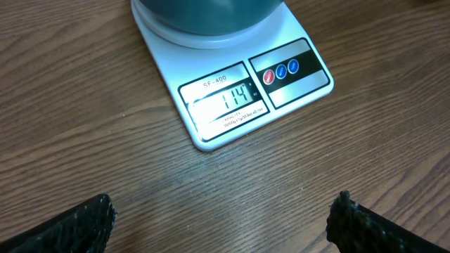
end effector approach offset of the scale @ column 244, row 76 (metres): 0.14
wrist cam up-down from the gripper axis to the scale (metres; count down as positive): -0.02
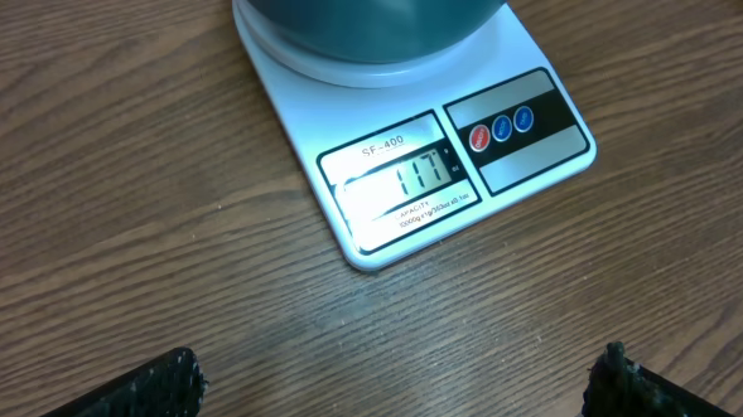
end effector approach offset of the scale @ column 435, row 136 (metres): 0.14
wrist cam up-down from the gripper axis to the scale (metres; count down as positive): -0.02
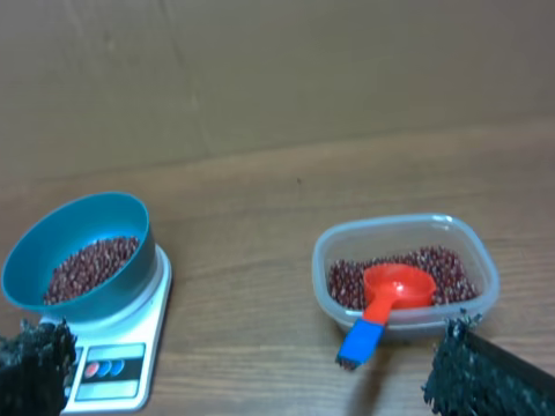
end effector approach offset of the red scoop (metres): 0.22
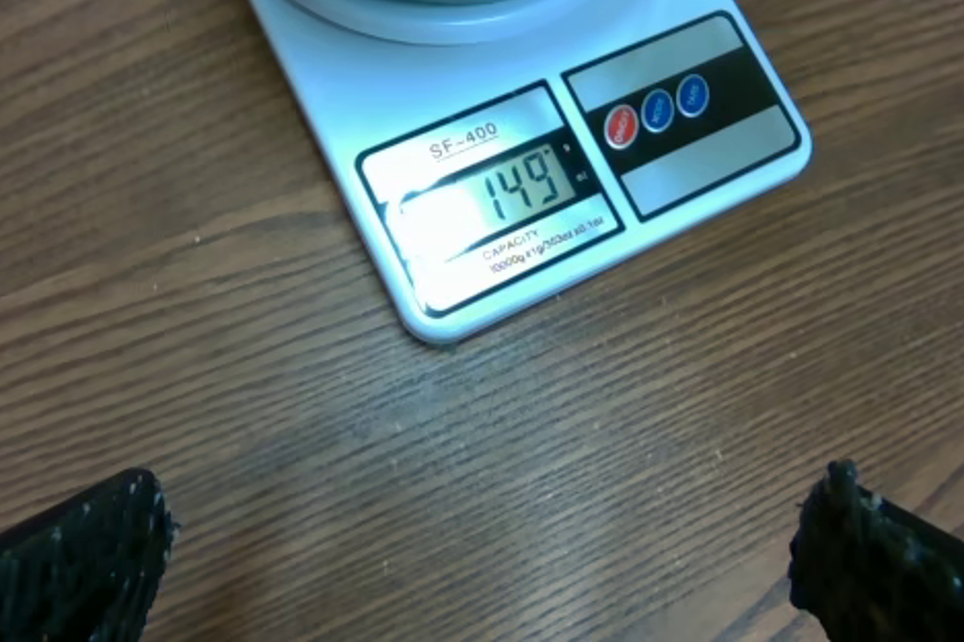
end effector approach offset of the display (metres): 0.12
